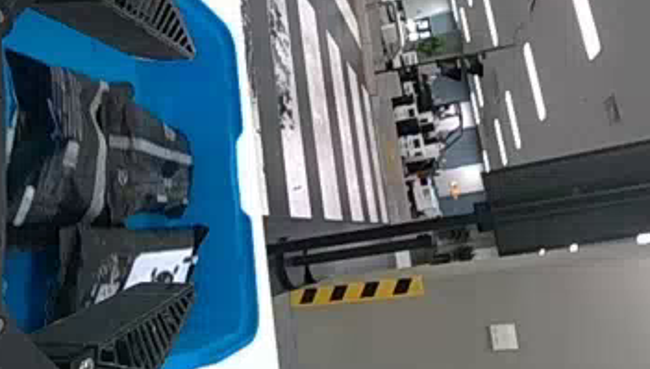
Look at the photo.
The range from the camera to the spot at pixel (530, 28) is 5.7 m.
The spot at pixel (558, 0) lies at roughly 4.6 m from the camera.
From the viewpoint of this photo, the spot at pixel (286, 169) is 2.8 m away.
